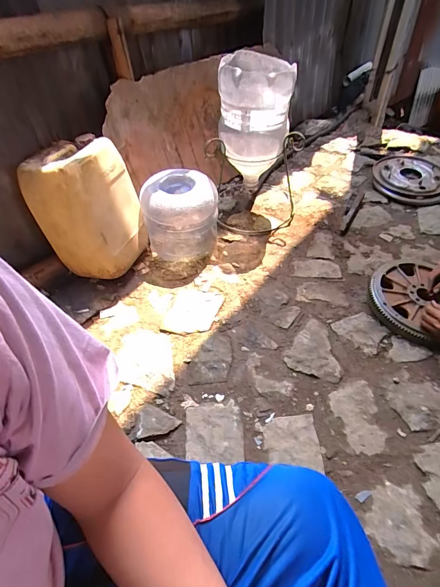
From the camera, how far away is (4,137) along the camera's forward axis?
964mm

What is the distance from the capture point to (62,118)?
1.017 metres

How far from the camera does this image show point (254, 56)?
108.0 centimetres

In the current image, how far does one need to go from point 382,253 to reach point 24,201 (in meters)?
1.178

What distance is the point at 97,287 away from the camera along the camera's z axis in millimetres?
1158

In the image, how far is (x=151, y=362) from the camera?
0.960 m

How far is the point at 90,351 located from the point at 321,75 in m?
2.045

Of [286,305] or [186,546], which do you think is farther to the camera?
[286,305]

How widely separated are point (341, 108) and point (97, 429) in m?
2.223

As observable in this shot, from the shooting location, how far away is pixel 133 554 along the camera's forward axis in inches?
13.84

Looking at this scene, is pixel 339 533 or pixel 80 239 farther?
pixel 80 239

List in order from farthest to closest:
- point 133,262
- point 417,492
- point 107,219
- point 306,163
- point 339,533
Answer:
point 306,163, point 133,262, point 107,219, point 417,492, point 339,533

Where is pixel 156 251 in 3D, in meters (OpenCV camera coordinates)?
(-0.239, -0.157, 1.278)

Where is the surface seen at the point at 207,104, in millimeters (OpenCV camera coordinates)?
(-49, -757, 1367)

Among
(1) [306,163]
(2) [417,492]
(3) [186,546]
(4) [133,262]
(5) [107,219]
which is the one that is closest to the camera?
(3) [186,546]

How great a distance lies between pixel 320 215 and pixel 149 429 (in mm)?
1022

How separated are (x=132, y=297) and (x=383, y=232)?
95.3 centimetres

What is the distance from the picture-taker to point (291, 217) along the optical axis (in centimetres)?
136.8

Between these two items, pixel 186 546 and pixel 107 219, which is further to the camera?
pixel 107 219

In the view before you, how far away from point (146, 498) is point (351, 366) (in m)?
0.726

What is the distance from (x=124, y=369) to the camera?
940 mm

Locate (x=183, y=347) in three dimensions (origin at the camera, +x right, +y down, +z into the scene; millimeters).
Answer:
(-107, 159, 1010)

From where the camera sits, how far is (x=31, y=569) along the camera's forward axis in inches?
10.75
